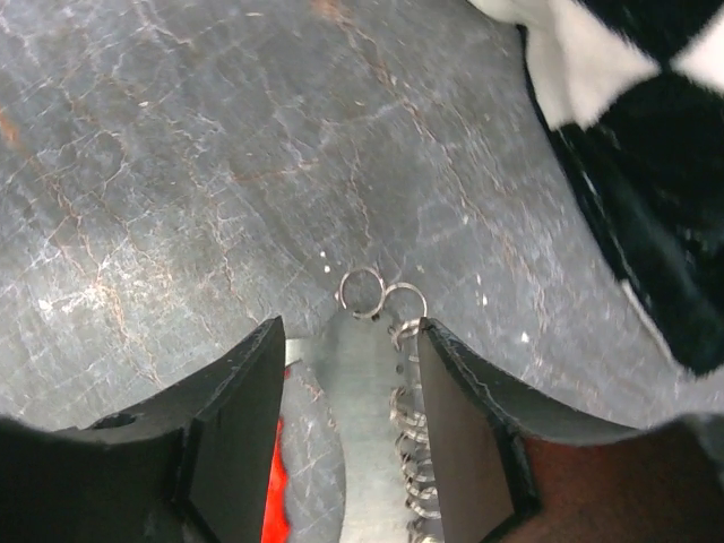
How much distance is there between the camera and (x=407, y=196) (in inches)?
9.46

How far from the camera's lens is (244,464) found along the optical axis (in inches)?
3.77

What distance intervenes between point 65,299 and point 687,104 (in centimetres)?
27.1

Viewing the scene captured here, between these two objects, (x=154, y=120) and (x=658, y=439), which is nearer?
(x=658, y=439)

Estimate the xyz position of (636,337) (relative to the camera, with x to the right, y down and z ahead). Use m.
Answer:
(0.134, 0.032, 0.239)

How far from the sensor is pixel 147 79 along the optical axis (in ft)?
0.784

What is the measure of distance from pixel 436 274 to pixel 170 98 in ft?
0.512

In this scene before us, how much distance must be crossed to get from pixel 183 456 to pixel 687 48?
0.193 m

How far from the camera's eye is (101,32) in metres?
0.240

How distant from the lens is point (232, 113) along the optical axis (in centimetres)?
24.0

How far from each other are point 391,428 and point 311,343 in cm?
5.4

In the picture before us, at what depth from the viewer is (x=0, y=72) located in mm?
234

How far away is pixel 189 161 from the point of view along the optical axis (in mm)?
235

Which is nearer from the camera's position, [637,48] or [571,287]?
[637,48]

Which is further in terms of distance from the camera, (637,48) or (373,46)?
(373,46)

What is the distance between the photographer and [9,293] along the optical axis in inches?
8.73

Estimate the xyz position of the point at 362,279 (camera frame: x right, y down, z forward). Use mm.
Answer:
(0, 4, 234)

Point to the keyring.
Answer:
(365,430)
